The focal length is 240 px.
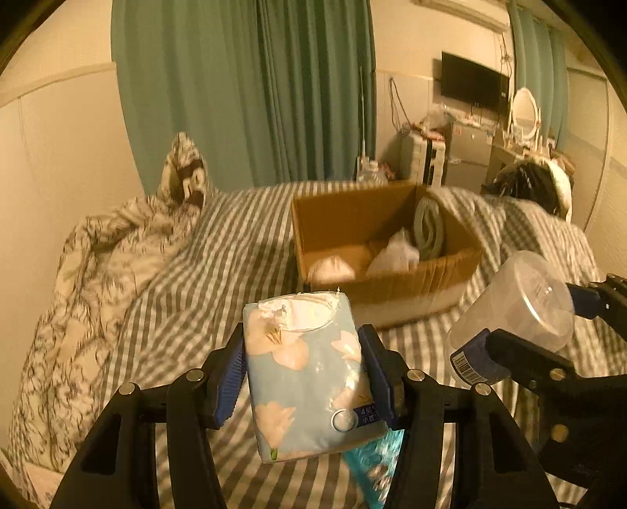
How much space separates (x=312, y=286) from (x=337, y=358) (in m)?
0.13

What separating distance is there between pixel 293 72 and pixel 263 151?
79.0cm

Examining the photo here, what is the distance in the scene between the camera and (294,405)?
0.08 metres

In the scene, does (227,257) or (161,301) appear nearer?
(161,301)

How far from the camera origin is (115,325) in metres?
0.29

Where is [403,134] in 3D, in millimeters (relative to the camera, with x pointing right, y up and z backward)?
(827, 1128, -1675)

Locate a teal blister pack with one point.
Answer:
(376, 474)

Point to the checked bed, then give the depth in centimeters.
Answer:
(235, 251), 42.7 centimeters

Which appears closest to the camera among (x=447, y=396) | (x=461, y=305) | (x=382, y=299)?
(x=447, y=396)

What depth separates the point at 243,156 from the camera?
4.534 feet

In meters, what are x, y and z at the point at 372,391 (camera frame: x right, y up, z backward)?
(0.027, -0.049, -0.085)

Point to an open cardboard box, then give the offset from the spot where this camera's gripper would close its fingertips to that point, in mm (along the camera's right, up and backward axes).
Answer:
(391, 290), offset (89, 13, -102)

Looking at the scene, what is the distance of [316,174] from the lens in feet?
7.09

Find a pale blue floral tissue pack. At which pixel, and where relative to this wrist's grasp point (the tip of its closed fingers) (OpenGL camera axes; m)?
(310, 376), offset (0.002, -0.007, 0.043)

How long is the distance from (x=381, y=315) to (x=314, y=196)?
7.96 inches

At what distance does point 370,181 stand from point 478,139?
3.305 ft

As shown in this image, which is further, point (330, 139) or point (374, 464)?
point (330, 139)

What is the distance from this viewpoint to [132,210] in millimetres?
404

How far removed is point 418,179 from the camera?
158.2 centimetres

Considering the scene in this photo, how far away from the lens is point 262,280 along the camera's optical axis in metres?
0.37

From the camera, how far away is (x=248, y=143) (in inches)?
56.83
